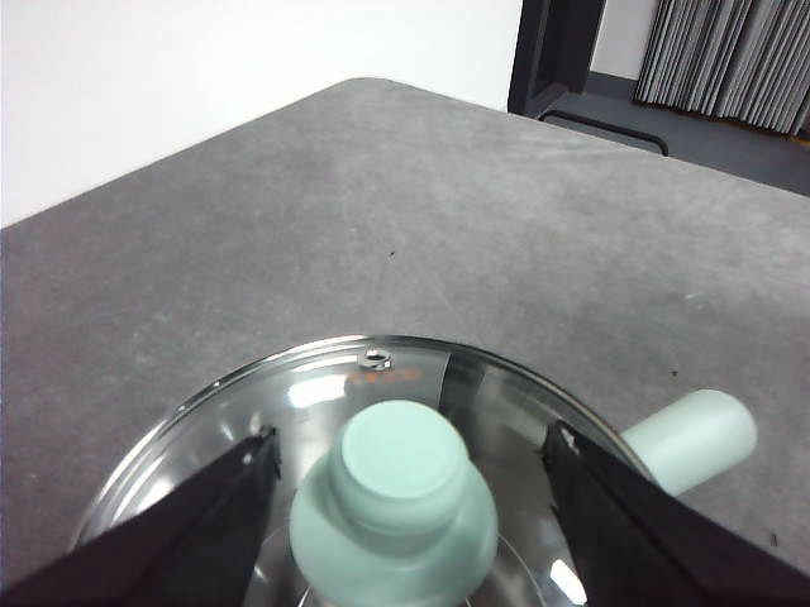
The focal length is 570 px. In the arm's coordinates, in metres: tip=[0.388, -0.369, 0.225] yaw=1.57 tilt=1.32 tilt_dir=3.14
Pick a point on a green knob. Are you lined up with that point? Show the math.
Green knob: pixel (395, 500)
Going straight down, the gripper lands at: (419, 448)
Error right in the picture ~ -0.005 m
Error up in the picture ~ -0.012 m
Picture right, in the arm's axes = (cos(yaw), sin(yaw)) = (cos(1.57), sin(1.57)) = (0.001, 1.000)
Picture up, in the arm's axes = (-sin(yaw), cos(yaw)) = (-1.000, 0.001)
Move = error right * picture right + error up * picture up = -0.005 * (0.001, 1.000) + (-0.012) * (-1.000, 0.001) = (0.012, -0.005) m
Target = tip + move = (0.388, -0.369) + (0.012, -0.005) = (0.400, -0.374) m
Distance to move = sqrt(0.012**2 + (-0.005)**2) = 0.013 m
Lined up (within 0.02 m)? 0.013 < 0.02, so yes
